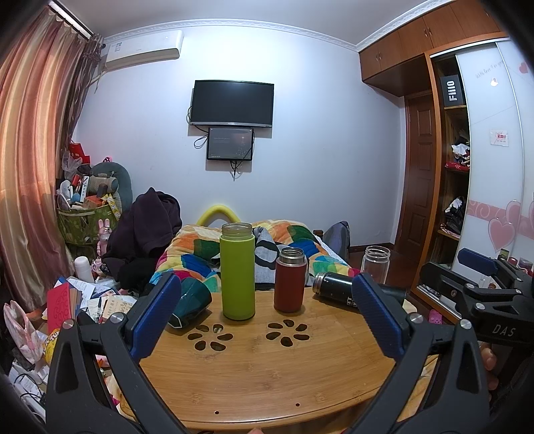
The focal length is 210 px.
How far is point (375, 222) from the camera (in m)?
2.271
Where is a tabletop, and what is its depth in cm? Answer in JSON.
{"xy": [260, 367], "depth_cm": 23.9}
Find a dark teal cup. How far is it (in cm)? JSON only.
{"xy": [190, 302], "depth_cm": 31.9}
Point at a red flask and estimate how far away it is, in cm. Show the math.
Location: (290, 280)
Edges: (274, 279), (307, 281)
Span in the image = sqrt((307 - 274)^2 + (281 - 279)^2) = 33 px
Real span ≈ 6.4 cm
Depth = focal length * real span / span in the image = 210 * 6.4 / 33 = 40.7 cm
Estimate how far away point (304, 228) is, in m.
1.151
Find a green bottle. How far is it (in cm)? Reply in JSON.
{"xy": [237, 270], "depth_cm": 33.9}
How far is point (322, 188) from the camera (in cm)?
202.4
